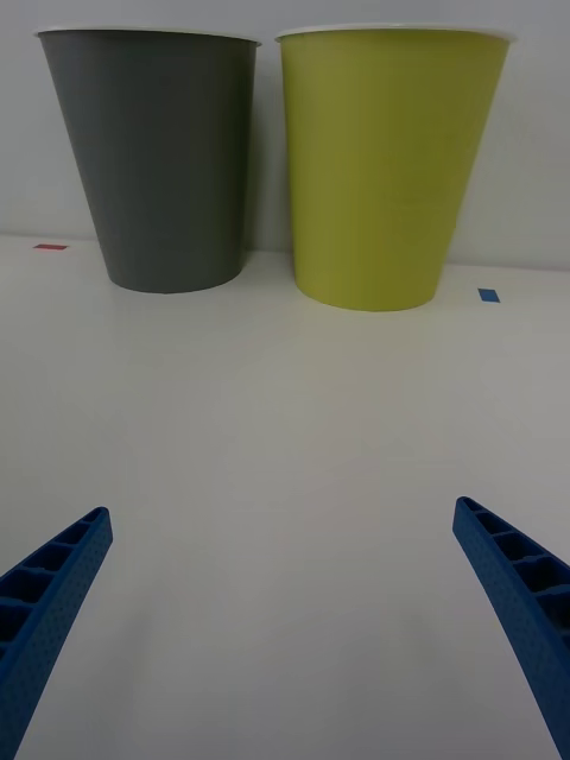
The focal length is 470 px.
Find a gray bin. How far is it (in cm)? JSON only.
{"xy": [160, 156], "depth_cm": 41.8}
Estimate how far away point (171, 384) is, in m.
0.353
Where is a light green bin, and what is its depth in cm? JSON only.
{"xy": [380, 168], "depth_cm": 39.2}
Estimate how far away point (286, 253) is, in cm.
62.2
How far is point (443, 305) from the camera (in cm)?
48.5
